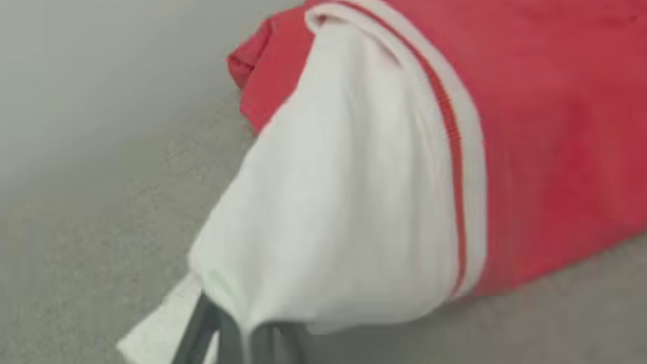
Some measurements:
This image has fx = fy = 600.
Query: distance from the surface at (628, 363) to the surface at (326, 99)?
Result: Approx. 11.2 centimeters
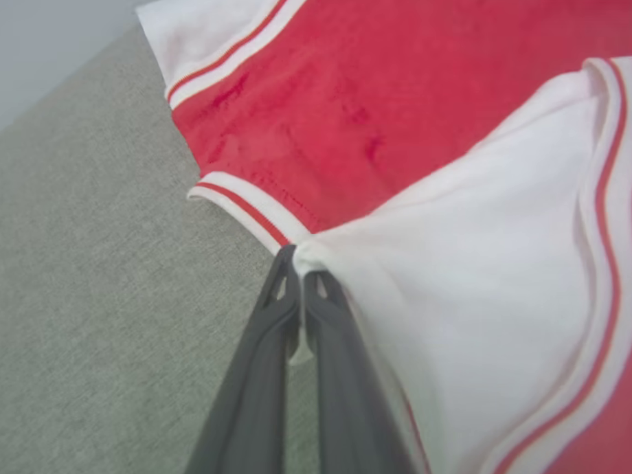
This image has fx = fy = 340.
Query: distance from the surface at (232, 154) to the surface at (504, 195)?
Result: Approx. 12.2 centimeters
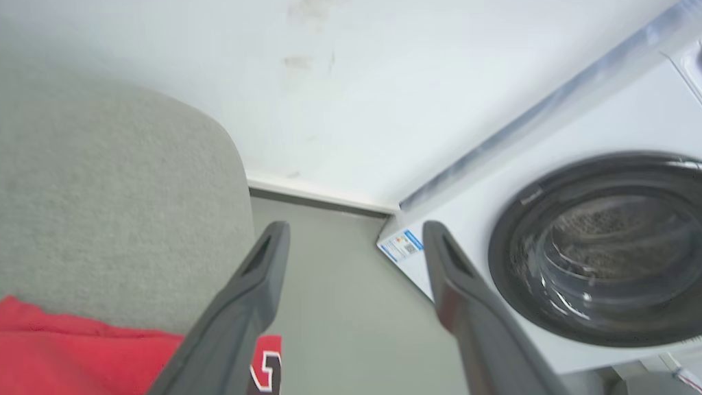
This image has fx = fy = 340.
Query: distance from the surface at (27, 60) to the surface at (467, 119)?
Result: Approx. 59.0 centimeters
